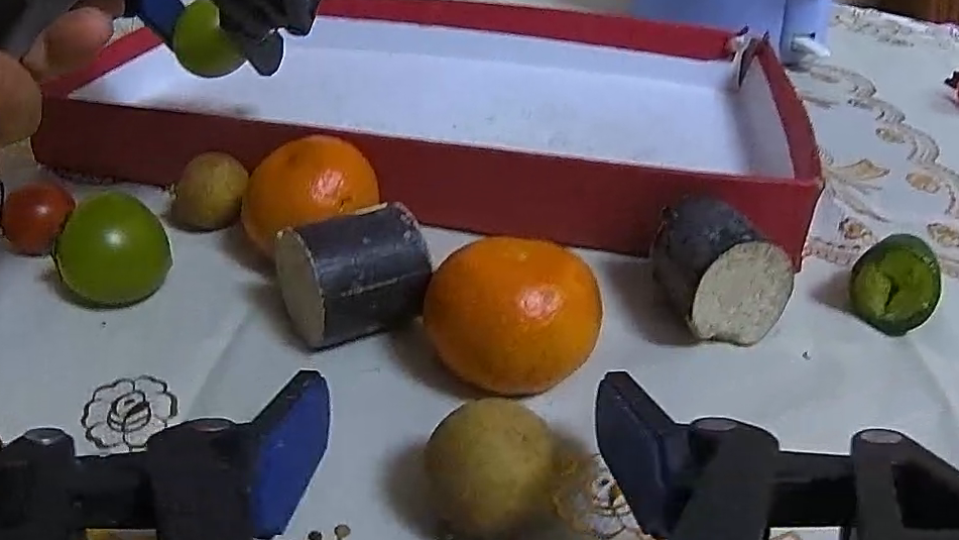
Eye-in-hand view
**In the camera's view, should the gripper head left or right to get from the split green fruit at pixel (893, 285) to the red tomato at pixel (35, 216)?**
left

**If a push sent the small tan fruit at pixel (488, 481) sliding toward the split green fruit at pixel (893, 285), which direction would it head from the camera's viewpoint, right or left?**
right

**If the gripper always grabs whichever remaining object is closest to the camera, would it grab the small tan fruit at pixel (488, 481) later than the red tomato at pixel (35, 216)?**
no

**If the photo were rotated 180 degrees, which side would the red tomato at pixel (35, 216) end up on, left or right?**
right

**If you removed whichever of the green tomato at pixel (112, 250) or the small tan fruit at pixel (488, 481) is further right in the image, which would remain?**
the green tomato

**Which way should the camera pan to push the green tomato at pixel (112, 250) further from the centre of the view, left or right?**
right

